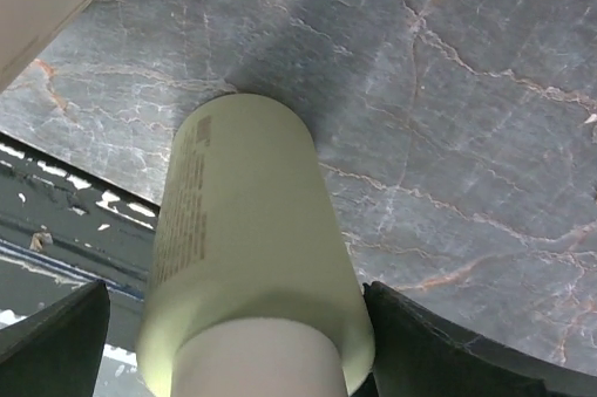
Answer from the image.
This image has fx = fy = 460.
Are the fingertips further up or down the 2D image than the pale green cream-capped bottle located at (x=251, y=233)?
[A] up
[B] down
[B]
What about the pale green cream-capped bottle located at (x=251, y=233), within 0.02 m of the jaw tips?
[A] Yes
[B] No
[B]
